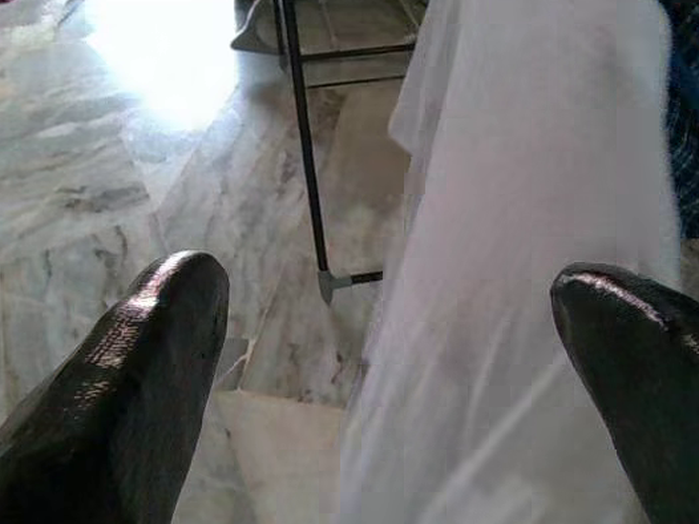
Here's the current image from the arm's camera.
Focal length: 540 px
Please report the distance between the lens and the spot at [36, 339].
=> 95.6 cm
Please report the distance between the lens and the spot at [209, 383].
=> 9.6 cm
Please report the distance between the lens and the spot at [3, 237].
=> 111.2 cm
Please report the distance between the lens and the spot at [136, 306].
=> 7.6 cm
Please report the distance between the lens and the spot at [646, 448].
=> 7.5 cm
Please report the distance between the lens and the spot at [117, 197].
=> 117.7 cm
